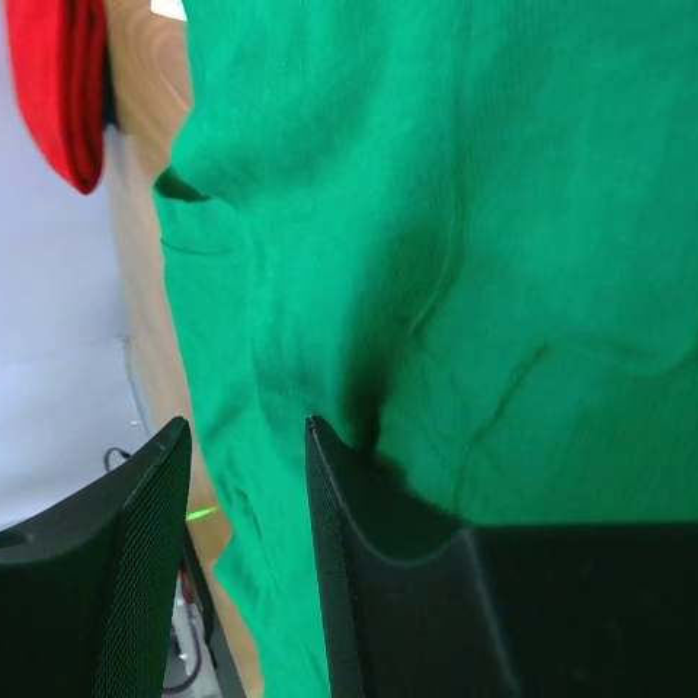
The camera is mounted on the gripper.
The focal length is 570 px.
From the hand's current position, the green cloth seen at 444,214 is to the right.
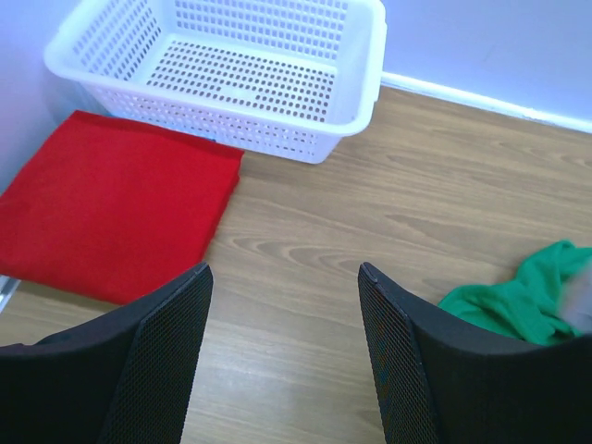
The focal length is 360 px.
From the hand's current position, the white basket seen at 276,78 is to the left.
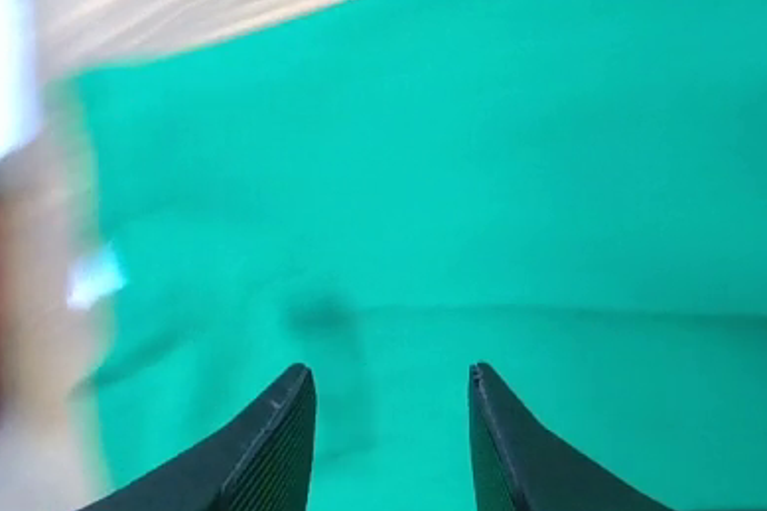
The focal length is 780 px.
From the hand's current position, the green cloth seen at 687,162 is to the right.
